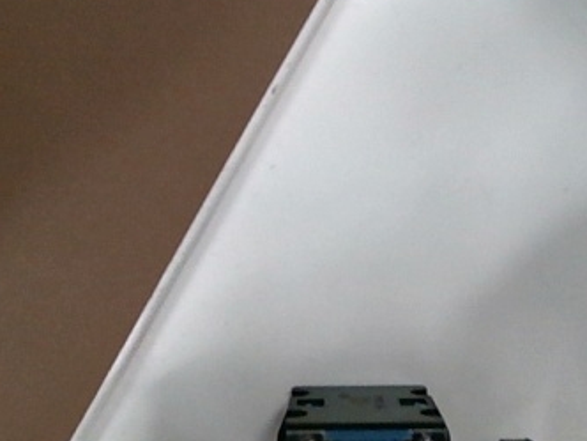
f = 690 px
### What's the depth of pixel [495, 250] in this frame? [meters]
0.161 meters

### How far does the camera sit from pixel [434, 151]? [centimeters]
16.0 centimeters

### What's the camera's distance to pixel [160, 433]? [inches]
6.6 inches

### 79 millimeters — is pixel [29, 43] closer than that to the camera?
No

